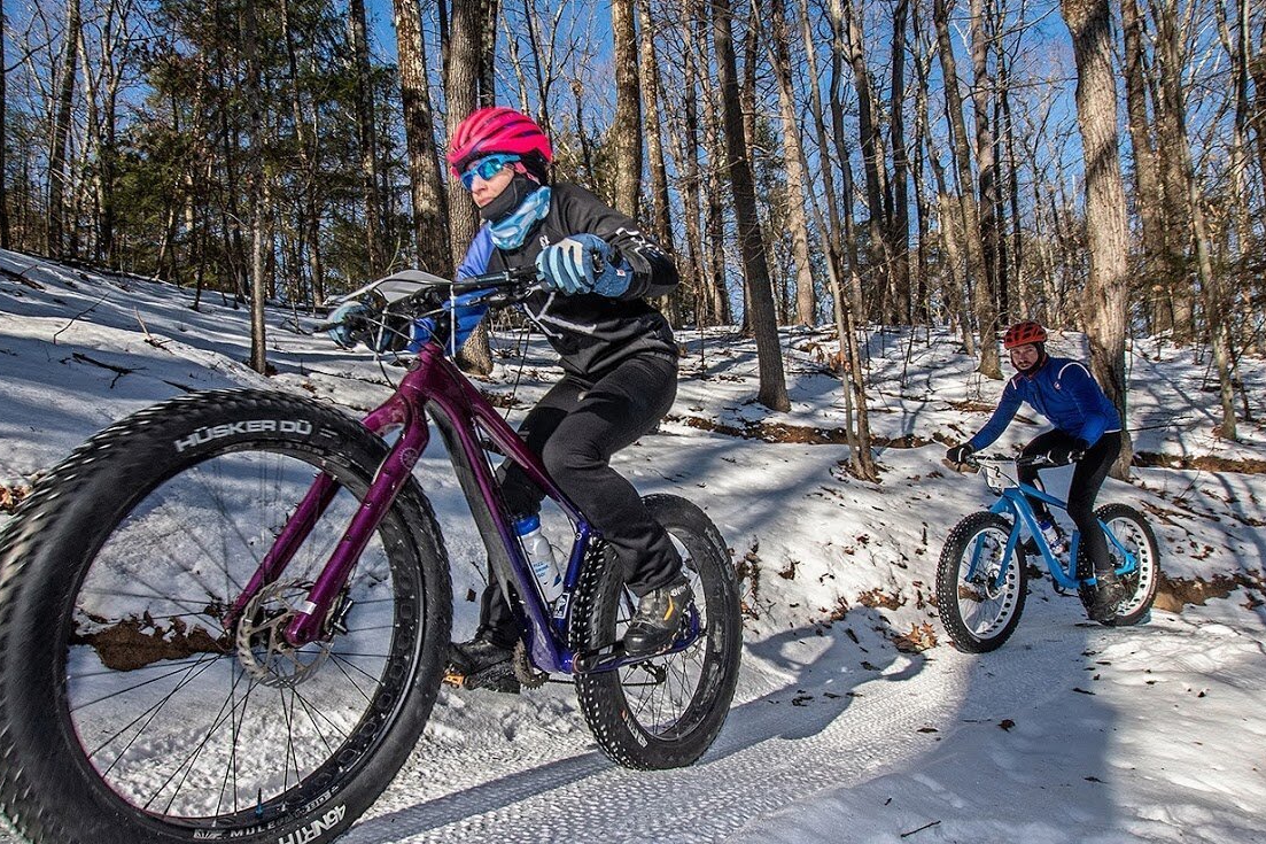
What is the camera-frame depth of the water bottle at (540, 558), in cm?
247.7
